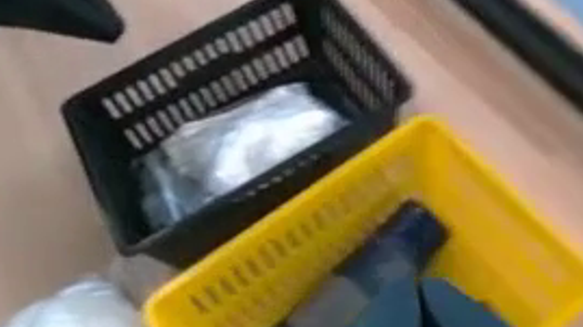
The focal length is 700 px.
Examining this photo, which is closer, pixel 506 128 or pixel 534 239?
pixel 534 239

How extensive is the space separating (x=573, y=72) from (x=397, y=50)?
0.342 ft

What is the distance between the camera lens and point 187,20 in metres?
0.48

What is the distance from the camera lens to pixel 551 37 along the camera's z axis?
37.5 cm

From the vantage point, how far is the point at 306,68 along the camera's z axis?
0.42 m

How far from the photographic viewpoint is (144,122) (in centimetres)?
40.4

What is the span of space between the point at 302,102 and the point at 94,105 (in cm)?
11.4

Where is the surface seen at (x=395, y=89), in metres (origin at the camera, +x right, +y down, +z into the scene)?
(0.051, -0.036, 0.341)

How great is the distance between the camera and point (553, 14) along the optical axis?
1.273 ft

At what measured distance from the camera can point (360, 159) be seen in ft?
1.01

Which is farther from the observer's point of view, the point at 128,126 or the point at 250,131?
the point at 128,126

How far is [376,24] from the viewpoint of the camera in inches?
17.10

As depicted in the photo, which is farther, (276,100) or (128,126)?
(128,126)

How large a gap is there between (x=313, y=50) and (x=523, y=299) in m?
0.19

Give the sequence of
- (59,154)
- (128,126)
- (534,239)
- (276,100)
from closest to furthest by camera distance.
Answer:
(534,239), (276,100), (128,126), (59,154)

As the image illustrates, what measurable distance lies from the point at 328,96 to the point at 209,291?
14.9 centimetres

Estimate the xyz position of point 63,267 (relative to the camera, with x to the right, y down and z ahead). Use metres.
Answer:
(-0.121, 0.056, 0.388)

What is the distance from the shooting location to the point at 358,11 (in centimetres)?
44.5

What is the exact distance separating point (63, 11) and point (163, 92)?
0.244 ft

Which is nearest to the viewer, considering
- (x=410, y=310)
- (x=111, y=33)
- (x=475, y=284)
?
(x=410, y=310)

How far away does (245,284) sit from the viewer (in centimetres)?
31.4

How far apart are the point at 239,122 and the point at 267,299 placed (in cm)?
9.2

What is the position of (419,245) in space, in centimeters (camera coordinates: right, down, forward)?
(5.8, 3.7, 31.2)
